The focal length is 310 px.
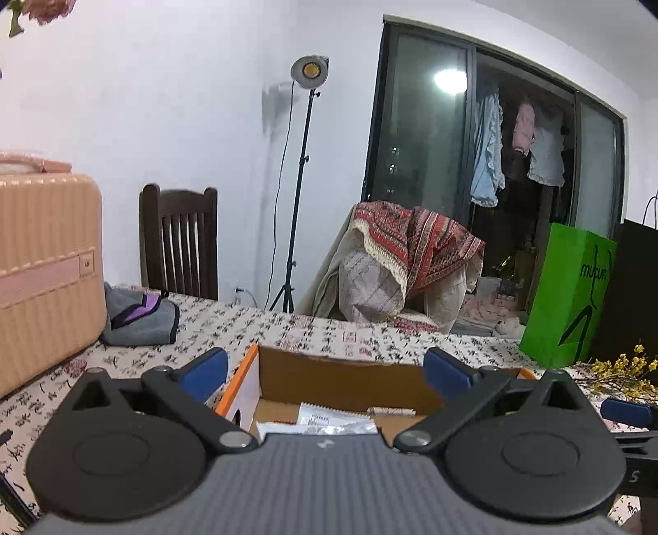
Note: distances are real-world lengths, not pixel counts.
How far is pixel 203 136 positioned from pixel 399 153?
4.255 feet

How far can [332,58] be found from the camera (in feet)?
5.122

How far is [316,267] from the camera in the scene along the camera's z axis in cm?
175.2

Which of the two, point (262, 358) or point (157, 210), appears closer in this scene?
point (262, 358)

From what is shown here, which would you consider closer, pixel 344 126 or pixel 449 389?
pixel 449 389

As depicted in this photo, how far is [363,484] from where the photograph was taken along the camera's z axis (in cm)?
4.6

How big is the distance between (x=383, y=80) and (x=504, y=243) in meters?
2.294

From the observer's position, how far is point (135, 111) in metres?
0.538

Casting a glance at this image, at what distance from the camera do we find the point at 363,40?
5.078ft

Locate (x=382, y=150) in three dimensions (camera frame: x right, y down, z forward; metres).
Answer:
(0.347, -0.781, 1.807)

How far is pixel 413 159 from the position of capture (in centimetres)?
183.3

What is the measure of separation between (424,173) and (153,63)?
1.698 m

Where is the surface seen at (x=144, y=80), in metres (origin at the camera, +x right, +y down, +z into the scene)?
(-0.436, -0.464, 0.529)

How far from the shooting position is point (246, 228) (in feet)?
5.215

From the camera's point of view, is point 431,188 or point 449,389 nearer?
point 449,389

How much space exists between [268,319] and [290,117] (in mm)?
1373

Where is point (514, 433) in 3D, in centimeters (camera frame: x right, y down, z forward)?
(4.3, 3.6, 5.3)

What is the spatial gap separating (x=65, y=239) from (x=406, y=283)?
3.067ft

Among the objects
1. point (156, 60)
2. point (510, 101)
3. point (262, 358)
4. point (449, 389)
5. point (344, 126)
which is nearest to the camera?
point (449, 389)

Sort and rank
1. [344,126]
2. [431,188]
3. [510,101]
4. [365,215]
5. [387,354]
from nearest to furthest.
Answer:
1. [387,354]
2. [365,215]
3. [344,126]
4. [431,188]
5. [510,101]

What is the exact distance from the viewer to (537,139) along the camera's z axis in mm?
2258

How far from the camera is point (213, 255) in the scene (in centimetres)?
102.9

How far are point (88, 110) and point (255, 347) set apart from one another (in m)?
0.557
